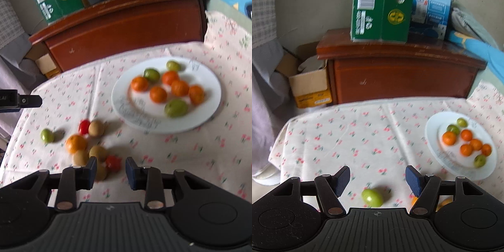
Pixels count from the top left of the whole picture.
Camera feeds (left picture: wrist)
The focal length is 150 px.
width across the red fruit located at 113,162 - 2.0 centimeters
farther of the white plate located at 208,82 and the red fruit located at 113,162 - The white plate
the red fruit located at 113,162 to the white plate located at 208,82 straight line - 22.3 centimeters
